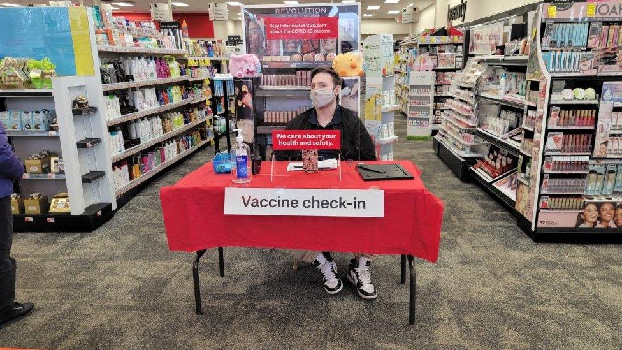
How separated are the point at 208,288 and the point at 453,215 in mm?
3043

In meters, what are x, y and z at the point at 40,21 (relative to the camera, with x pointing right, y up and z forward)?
(-2.97, 1.68, 4.62)

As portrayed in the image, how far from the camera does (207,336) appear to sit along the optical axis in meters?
2.78

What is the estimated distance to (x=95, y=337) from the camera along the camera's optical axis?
279cm

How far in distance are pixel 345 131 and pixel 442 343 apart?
171cm

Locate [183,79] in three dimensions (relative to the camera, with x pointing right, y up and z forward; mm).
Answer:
(-2384, 1792, 7887)

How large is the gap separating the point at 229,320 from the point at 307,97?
306 centimetres

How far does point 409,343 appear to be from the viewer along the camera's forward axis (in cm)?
267

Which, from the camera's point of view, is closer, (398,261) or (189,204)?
(189,204)

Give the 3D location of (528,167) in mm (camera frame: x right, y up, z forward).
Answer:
(2265, 73, 4379)

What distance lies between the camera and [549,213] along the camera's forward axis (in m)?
4.13

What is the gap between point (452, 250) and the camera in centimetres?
405

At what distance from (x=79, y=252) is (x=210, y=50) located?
7669 mm

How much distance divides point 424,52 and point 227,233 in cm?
910

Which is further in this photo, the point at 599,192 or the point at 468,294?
the point at 599,192

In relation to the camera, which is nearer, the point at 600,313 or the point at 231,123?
the point at 600,313

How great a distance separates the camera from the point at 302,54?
5176mm

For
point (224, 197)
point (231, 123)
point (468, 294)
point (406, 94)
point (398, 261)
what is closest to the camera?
point (224, 197)

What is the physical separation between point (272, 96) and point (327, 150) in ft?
7.01

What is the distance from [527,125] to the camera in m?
4.46

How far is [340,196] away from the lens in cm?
254

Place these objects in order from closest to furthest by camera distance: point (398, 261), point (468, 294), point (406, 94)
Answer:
1. point (468, 294)
2. point (398, 261)
3. point (406, 94)

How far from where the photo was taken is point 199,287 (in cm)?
324
